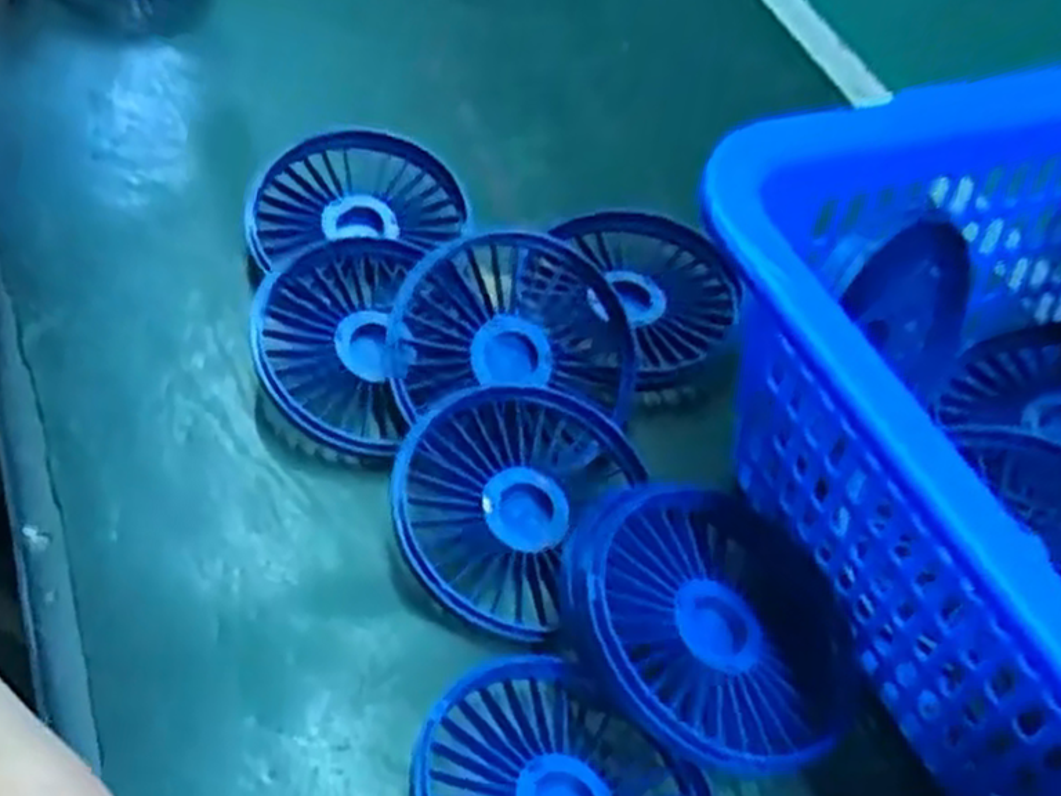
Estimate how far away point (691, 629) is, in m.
0.312
